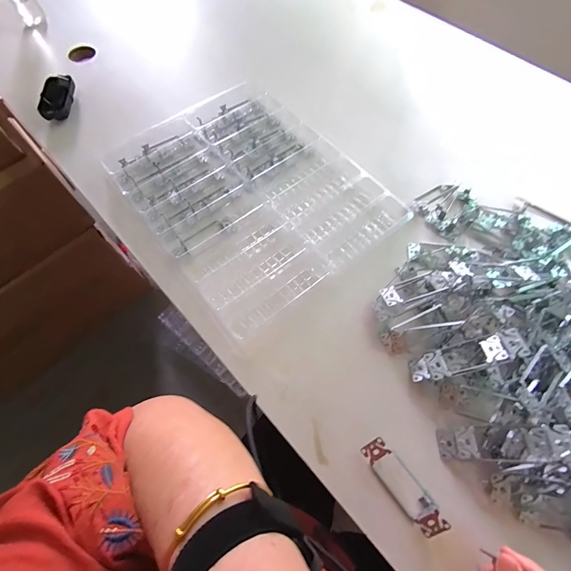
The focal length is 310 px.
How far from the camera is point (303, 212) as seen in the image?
0.51 meters

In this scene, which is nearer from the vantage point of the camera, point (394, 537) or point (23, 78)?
point (394, 537)

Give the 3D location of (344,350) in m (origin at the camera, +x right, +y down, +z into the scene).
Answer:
(0.081, 0.089, 0.423)

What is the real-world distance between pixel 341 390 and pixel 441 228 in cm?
30.3

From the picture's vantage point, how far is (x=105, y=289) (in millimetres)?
1121

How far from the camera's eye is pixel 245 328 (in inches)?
16.94

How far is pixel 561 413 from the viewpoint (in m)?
0.34

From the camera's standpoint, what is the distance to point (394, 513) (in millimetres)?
344

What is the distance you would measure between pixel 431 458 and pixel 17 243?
1.00 m

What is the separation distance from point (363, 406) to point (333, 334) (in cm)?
9.9

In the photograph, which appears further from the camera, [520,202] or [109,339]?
[109,339]

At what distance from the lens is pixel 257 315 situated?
43.5 cm

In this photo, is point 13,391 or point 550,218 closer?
point 550,218

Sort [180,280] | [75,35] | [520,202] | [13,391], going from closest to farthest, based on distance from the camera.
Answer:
1. [180,280]
2. [520,202]
3. [75,35]
4. [13,391]

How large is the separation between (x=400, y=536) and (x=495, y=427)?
161mm

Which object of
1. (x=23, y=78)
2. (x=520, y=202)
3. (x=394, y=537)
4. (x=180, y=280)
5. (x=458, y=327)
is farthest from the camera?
(x=23, y=78)

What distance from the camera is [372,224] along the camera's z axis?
497mm

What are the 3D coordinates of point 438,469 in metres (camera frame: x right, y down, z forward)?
(0.178, 0.214, 0.359)

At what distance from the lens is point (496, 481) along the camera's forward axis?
0.34 m

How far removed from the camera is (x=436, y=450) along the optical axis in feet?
1.20

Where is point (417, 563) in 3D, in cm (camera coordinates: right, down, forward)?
(14.1, 29.6, 32.9)

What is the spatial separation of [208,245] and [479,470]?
0.45 meters

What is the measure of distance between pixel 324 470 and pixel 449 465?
145mm
